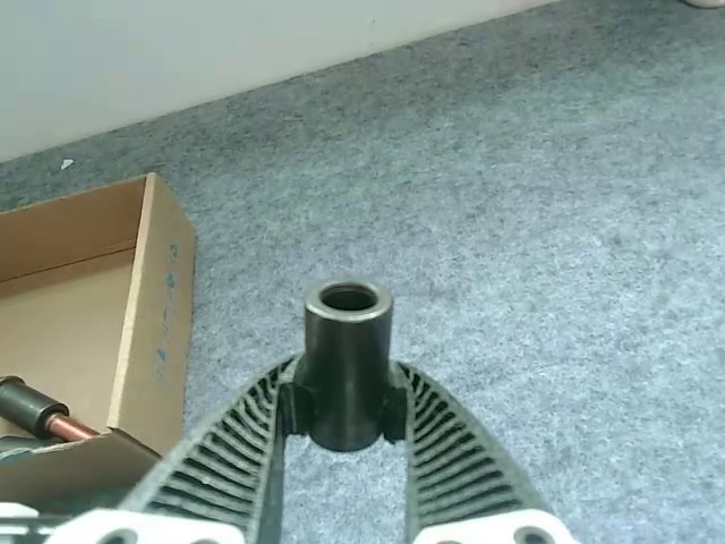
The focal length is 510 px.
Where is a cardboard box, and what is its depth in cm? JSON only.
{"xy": [96, 263], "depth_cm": 32.1}
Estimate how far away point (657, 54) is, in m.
0.35
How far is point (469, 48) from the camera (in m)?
0.40
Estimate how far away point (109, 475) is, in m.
0.22
